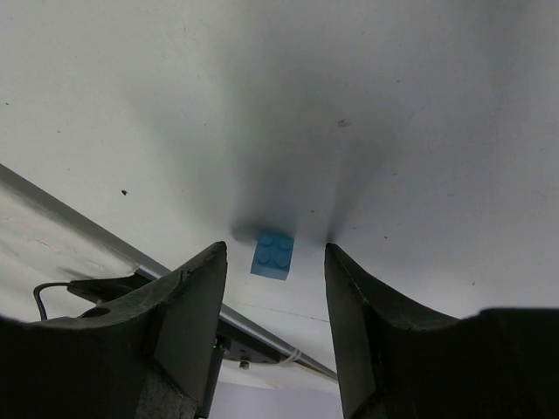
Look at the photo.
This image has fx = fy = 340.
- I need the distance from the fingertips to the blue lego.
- Approximately 0.2 cm
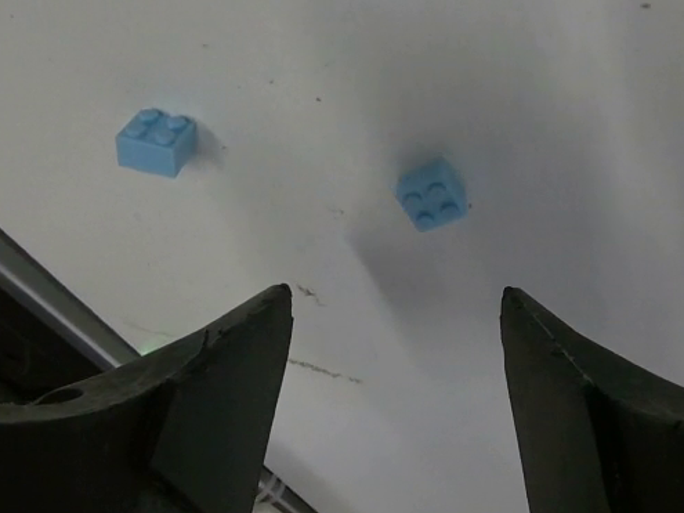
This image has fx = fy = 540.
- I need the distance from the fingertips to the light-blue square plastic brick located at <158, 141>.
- Approximately 7.8 cm
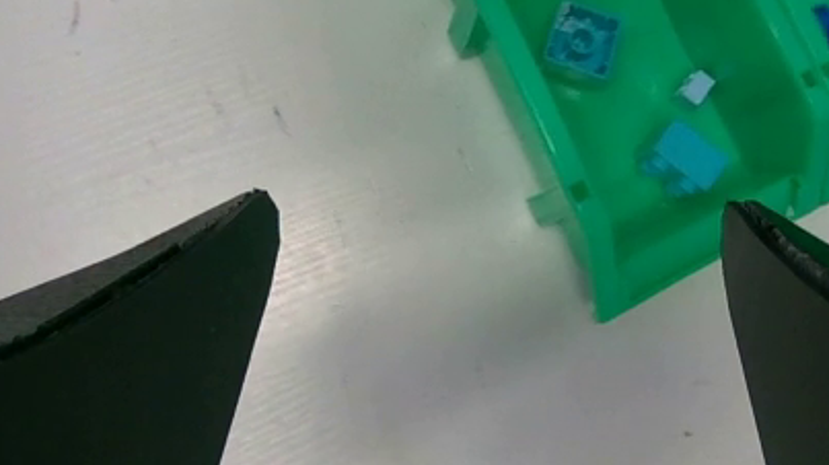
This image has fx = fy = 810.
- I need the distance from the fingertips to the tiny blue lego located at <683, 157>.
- Approximately 23.2 cm
